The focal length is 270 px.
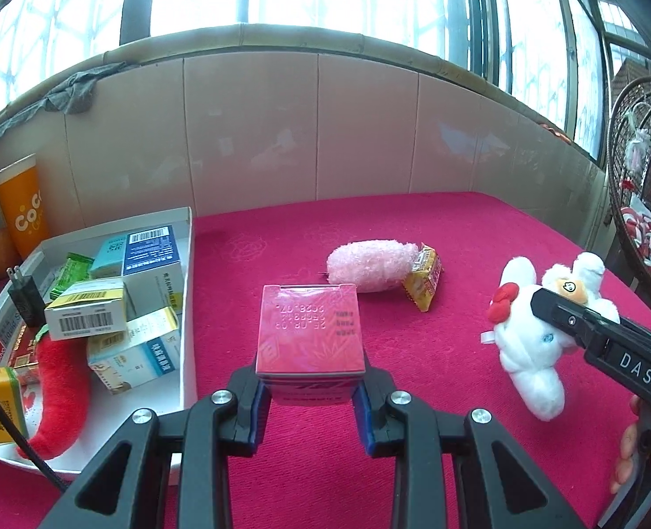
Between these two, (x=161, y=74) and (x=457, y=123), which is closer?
(x=161, y=74)

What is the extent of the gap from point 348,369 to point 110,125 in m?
0.425

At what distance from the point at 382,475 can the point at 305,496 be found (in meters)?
0.043

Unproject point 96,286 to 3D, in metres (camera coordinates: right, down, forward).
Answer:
(-0.167, 0.014, 0.147)

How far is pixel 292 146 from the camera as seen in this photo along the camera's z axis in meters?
0.388

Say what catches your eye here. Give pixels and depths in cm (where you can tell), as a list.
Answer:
- black plug (25,296)
- beige tiled wall (315,131): 38.8 cm
- wicker chair (637,175)
- white tray (188,285): 18.6 cm
- pink fuzzy toy (370,265): 21.0 cm
- pink carton (310,334): 8.1 cm

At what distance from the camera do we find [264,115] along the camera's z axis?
1.139ft

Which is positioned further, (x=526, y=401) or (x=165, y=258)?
(x=165, y=258)

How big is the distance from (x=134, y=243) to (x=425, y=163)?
50.7 centimetres

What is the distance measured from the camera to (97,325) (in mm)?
115

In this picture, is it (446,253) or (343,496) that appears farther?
(446,253)

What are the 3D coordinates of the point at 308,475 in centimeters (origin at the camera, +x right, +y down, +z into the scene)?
(-0.8, 11.2, 11.2)

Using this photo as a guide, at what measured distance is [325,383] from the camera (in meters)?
0.079

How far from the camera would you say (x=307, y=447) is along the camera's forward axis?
0.418 ft

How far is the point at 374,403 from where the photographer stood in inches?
3.01

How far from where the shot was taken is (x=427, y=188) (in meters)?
0.525

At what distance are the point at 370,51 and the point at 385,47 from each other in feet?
0.122

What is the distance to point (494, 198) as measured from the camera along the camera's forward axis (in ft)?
1.817
